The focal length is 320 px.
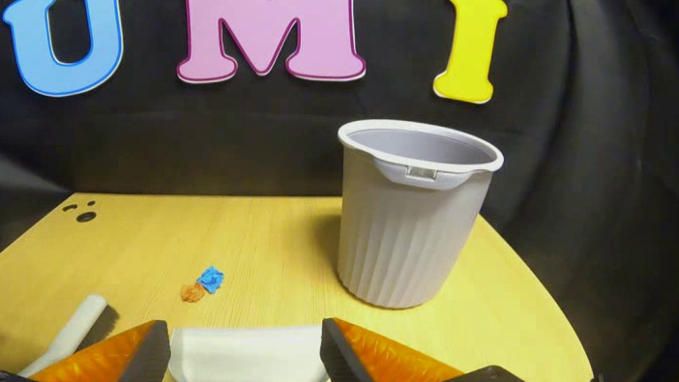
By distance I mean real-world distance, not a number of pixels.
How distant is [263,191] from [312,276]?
0.964 ft

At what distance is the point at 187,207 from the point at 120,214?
0.16 m

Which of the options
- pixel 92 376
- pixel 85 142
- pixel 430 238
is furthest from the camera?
pixel 85 142

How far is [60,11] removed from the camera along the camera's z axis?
1.057ft

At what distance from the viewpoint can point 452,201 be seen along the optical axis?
0.32 metres

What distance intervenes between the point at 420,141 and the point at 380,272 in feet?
0.80

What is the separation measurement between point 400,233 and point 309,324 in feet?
0.59

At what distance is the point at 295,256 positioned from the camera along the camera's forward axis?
0.52m

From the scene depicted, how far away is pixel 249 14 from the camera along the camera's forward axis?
0.46m

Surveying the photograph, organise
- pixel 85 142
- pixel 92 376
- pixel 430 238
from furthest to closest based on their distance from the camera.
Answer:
1. pixel 85 142
2. pixel 430 238
3. pixel 92 376

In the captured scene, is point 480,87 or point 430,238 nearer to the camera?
point 430,238

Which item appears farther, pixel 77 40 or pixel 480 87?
pixel 480 87

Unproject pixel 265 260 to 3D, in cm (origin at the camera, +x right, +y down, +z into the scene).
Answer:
(-12.0, 13.4, 49.7)

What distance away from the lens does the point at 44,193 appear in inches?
20.57

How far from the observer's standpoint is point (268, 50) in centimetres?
50.5

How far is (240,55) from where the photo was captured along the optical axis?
0.50 m

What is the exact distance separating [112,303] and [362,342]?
1.360ft

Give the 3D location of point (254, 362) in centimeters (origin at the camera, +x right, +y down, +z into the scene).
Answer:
(-8.2, 22.7, 30.1)

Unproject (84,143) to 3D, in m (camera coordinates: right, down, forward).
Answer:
(-0.562, -0.128, 0.515)

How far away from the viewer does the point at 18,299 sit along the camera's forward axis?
27.0cm

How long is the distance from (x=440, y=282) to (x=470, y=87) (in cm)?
46.3

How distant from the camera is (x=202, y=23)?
44.6 centimetres
